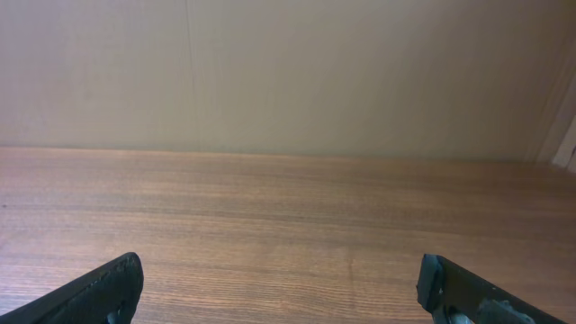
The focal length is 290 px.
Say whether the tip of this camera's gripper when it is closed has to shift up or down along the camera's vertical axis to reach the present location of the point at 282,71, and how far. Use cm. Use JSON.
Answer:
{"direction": "up", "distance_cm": 21.3}

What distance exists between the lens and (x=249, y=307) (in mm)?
294

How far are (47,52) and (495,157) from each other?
3.164ft

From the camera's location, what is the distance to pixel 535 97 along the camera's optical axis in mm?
573

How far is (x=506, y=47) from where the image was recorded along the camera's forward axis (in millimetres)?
539

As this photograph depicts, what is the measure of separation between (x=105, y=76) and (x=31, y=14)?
0.534 ft

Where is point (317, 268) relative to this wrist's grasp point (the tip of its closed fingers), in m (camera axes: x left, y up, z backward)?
(-0.038, -0.091, -0.247)

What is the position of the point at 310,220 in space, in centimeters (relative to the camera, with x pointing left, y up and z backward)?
(-3.8, -8.6, -42.6)

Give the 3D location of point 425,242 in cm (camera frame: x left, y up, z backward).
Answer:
(-18.5, -10.7, -38.4)

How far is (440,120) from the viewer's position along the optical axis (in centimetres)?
60.4

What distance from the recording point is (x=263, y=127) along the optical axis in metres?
0.632

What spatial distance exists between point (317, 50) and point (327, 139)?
0.185 meters

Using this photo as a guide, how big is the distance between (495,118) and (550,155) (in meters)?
0.157

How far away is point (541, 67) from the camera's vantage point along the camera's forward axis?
549 millimetres

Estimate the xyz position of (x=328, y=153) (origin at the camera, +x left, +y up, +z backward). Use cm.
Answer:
(-9.7, 1.7, -64.8)

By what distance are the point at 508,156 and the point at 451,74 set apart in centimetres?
23.5

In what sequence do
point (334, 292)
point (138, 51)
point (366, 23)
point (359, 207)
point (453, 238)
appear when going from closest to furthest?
1. point (334, 292)
2. point (453, 238)
3. point (359, 207)
4. point (366, 23)
5. point (138, 51)

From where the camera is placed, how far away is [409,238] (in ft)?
1.289

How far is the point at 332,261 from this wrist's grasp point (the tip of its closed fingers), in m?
0.277

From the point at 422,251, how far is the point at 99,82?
0.674m

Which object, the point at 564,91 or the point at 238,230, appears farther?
the point at 564,91

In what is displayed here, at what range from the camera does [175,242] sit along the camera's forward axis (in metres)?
0.379

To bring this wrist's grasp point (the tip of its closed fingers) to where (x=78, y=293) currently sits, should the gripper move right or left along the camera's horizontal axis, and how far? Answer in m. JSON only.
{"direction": "left", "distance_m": 0.047}

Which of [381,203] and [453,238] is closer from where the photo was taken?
[453,238]

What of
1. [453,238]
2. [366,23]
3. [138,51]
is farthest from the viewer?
[138,51]

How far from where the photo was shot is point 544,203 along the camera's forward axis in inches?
18.51

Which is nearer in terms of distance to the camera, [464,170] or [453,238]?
[453,238]
